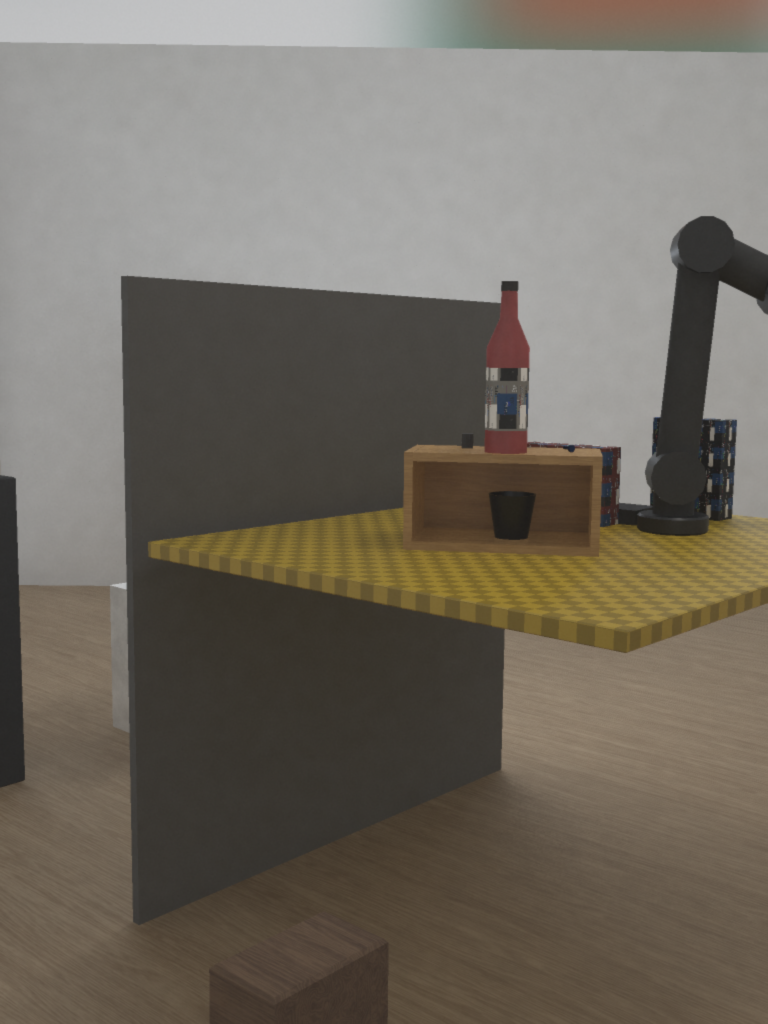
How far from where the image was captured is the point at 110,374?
5.411 metres

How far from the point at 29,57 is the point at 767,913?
472.5 centimetres

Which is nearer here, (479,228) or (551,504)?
(551,504)

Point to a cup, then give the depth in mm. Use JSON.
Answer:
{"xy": [511, 513], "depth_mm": 2074}

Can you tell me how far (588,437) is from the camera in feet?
17.946

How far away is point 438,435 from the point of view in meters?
2.777

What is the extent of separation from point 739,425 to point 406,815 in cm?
334.0

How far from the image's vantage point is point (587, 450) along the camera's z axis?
2.125 m

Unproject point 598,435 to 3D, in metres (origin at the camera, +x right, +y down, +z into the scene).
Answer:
(1.019, -0.363, 5.469)

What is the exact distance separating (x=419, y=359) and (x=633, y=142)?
3.110 meters

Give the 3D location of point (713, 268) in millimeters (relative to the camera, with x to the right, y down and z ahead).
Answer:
(629, -465, 2198)

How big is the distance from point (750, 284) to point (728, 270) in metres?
0.052

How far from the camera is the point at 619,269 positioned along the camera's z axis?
5368 mm

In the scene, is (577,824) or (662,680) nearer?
(577,824)

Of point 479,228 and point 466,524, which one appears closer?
point 466,524

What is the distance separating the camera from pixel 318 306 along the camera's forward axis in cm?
243.7

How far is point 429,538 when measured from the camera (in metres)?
2.094

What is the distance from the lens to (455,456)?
2.027 m
